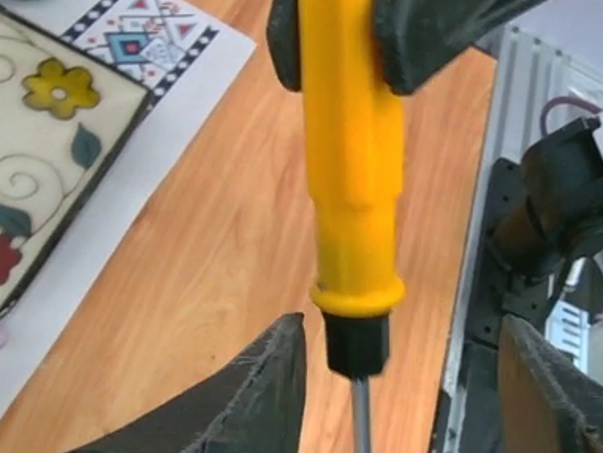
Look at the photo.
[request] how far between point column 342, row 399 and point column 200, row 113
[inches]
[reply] 9.9 in
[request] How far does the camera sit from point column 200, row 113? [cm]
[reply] 56.5 cm
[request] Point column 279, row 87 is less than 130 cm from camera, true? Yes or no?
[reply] yes
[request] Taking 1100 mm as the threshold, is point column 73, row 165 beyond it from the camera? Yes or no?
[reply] no
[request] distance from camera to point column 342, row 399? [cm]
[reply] 48.0 cm
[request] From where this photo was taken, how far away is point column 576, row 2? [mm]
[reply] 720 mm
